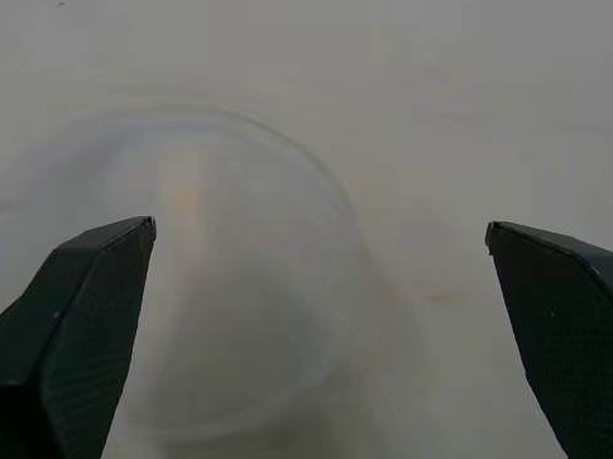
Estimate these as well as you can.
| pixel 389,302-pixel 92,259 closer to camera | pixel 92,259 |
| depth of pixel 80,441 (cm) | 6.5 |
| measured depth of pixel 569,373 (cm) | 7.5 |
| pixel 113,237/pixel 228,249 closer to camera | pixel 113,237 |
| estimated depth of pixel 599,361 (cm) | 6.9 |
